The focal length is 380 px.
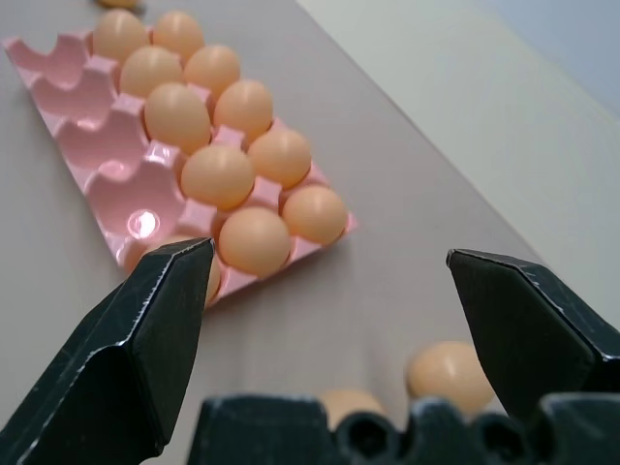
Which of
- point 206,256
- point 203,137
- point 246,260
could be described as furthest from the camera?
point 203,137

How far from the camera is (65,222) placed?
0.705 feet

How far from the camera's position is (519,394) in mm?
73

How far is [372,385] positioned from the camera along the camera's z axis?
0.199 meters

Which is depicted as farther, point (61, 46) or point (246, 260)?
point (61, 46)

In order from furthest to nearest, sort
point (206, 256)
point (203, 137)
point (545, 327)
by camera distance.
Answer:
1. point (203, 137)
2. point (206, 256)
3. point (545, 327)

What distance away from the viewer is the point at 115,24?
0.861 ft

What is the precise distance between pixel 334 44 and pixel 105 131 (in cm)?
30.9

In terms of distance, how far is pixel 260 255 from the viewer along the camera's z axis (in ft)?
0.626

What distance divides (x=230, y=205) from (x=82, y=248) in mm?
84

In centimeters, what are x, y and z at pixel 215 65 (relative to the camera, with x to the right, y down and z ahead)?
(-6.4, -11.8, 27.1)

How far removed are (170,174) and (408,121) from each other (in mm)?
255

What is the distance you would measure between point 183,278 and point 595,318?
0.243ft

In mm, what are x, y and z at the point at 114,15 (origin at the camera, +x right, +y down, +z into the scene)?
(-133, -151, 264)

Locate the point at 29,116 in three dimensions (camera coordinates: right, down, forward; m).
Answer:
(-0.184, -0.077, 0.253)

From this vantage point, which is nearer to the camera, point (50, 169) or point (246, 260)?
point (246, 260)

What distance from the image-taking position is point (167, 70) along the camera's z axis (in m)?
0.247

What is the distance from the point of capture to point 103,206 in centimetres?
19.4

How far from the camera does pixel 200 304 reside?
91 mm

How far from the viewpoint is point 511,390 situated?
0.249 ft

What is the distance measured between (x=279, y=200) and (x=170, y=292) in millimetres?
166

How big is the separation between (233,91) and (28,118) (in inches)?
5.42

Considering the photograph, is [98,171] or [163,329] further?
[98,171]
